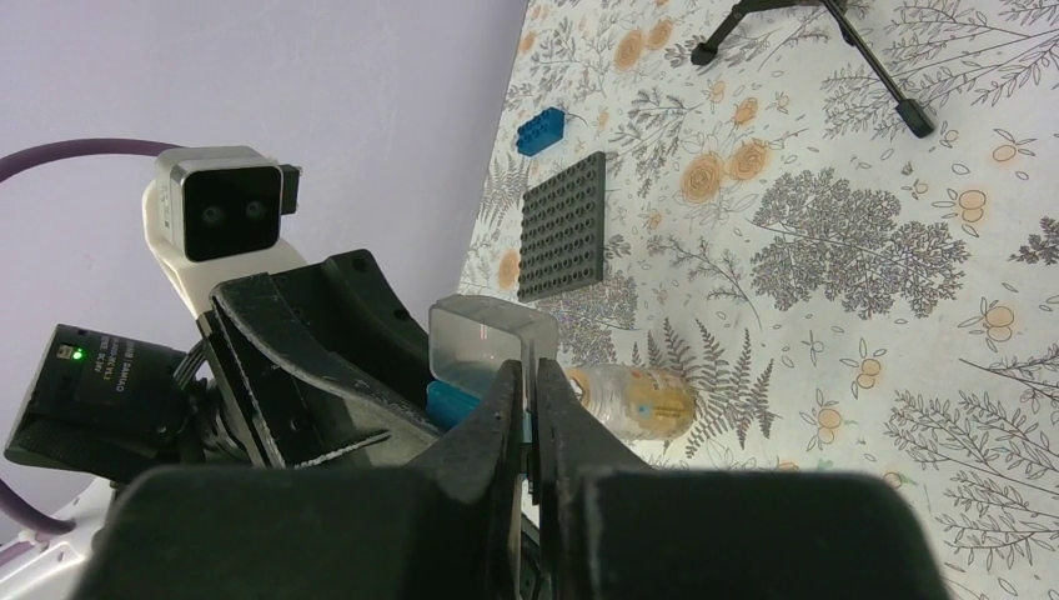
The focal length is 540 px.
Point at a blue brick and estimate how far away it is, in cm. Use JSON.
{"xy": [542, 130], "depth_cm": 59.3}
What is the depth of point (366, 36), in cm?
70.2
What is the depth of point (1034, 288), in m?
0.24
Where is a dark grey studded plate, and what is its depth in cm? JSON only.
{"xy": [563, 200], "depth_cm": 55.0}
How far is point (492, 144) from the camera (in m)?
0.76
